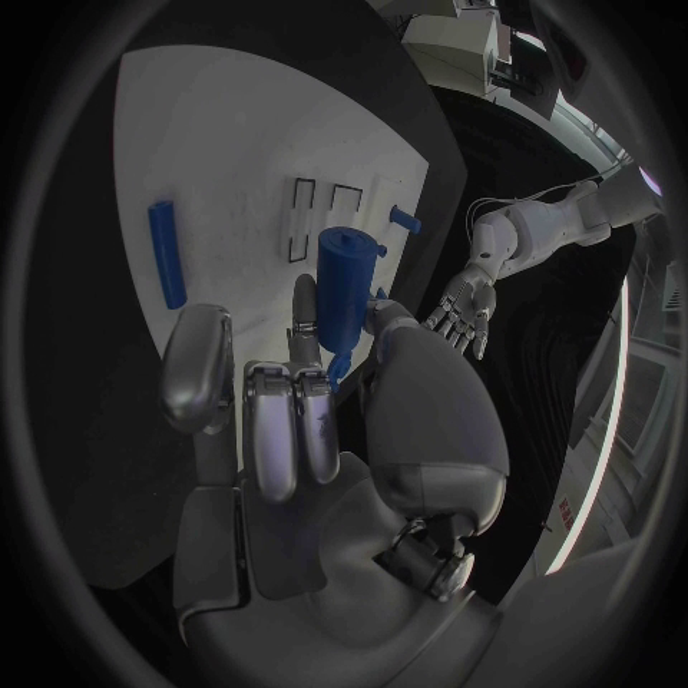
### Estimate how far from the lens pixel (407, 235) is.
Roughly 32.7 centimetres.

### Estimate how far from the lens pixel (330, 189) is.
Roughly 14.1 centimetres.

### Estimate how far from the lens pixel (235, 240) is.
Roughly 11.8 centimetres.

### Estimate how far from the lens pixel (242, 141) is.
Roughly 8.7 centimetres.

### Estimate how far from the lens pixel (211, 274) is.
Roughly 11.5 centimetres.

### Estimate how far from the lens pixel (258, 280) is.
Roughly 15.1 centimetres.

